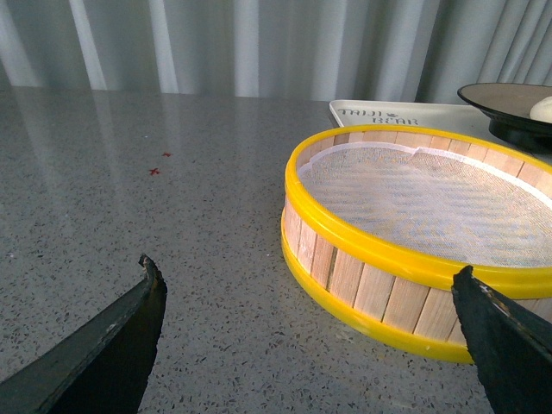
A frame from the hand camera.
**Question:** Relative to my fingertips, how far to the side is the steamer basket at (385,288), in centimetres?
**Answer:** right 5.1

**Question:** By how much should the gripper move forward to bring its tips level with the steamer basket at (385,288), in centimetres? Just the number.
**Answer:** 6.4

